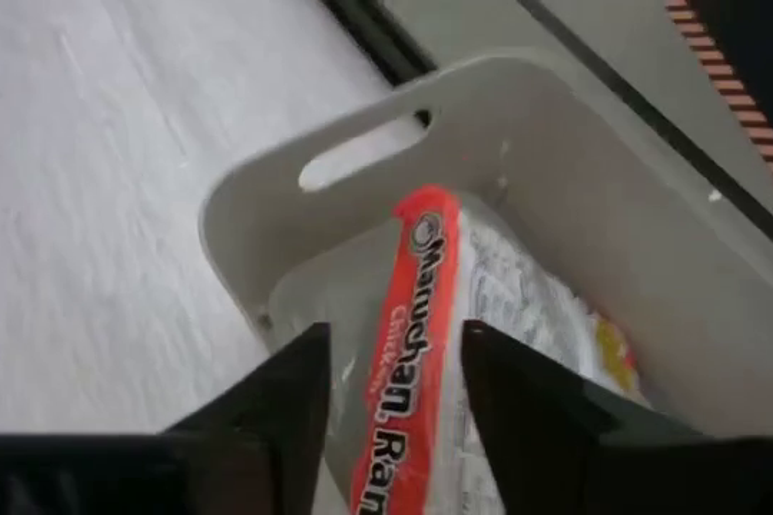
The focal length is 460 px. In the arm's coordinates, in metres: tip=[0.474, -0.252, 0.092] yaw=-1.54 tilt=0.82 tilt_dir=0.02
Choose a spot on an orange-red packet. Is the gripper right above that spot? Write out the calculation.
Orange-red packet: at (412, 356)
Where the gripper would land: (387, 357)
Offset right in the picture ≈ 0.006 m
Offset up in the picture ≈ 0.000 m
Picture right, in the arm's axes = (cos(yaw), sin(yaw)) = (cos(-1.54), sin(-1.54)) = (0.031, -1.000)
Picture up, in the arm's axes = (-sin(yaw), cos(yaw)) = (1.000, 0.031)
Move = offset right × picture right + offset up × picture up = 0.006 × (0.031, -1.000) + 0.000 × (1.000, 0.031) = (0.000, -0.006) m
Target = tip + move = (0.474, -0.252) + (0.000, -0.006) = (0.474, -0.258) m
Distance to move = √(0.000² + (-0.006)²) = 0.006 m
Lined up (within 0.02 m)? 0.006 < 0.02, so yes
